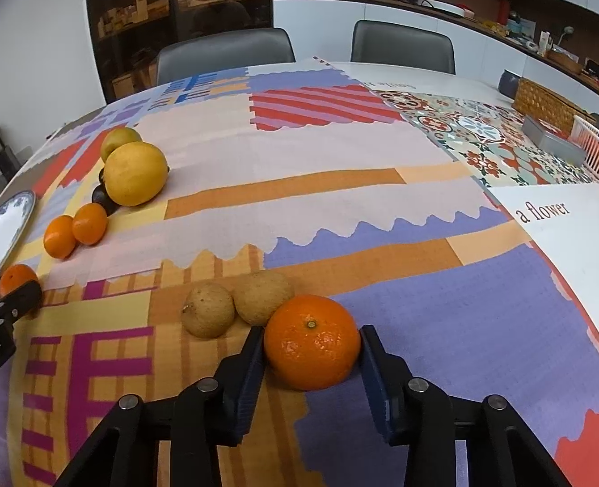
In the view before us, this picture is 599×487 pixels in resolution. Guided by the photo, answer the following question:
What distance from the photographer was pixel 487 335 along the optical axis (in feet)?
0.377

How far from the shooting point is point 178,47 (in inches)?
21.00

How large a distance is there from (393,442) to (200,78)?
67.6 centimetres

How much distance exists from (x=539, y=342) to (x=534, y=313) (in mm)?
19

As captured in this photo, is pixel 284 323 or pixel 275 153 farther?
pixel 275 153

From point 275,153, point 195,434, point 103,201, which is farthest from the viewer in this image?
point 275,153

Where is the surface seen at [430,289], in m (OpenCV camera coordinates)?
(0.073, 0.025, 0.140)

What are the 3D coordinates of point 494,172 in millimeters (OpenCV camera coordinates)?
(204, -79, 232)

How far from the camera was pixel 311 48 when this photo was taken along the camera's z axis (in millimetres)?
941

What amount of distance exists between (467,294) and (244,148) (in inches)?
8.79

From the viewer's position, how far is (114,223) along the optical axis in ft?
0.616

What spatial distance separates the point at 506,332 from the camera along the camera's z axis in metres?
0.113

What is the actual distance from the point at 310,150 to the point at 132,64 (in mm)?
1359

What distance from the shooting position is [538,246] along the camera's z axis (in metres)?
0.148

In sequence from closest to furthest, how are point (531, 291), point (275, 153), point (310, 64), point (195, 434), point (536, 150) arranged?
1. point (195, 434)
2. point (531, 291)
3. point (275, 153)
4. point (536, 150)
5. point (310, 64)

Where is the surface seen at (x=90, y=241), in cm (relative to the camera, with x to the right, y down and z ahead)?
(-15.9, -0.4, 16.6)

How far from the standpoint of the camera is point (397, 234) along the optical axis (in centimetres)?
16.9

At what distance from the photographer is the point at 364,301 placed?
137mm

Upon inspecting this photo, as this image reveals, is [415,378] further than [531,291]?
No

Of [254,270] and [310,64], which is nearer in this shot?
[254,270]

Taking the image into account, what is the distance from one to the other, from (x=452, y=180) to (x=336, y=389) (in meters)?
0.197

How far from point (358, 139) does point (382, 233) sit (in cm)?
13.4

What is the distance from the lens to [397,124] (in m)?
0.292
